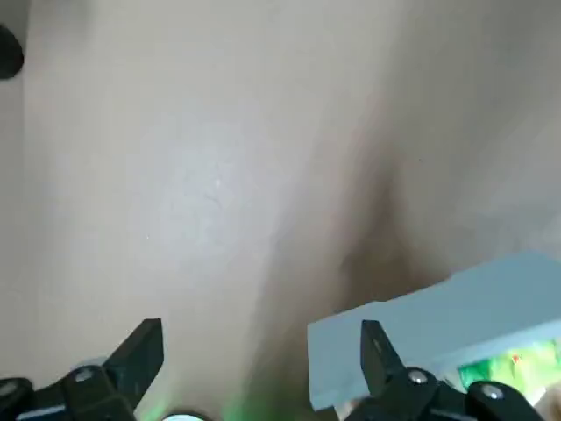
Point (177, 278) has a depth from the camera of 25.4 inches.
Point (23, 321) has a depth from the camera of 27.1 inches.
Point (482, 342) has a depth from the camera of 13.0 inches.
